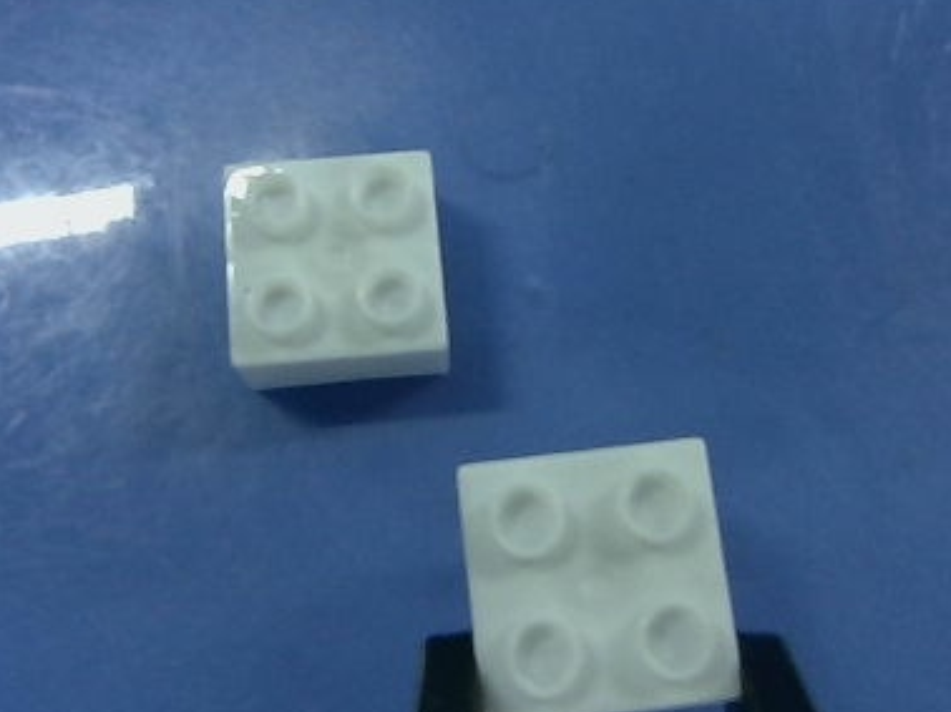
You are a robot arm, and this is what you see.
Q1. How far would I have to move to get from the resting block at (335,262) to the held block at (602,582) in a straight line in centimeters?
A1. 6.2 centimetres

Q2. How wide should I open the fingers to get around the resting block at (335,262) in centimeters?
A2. 3.1 centimetres

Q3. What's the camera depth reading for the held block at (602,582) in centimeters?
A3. 14.3 centimetres

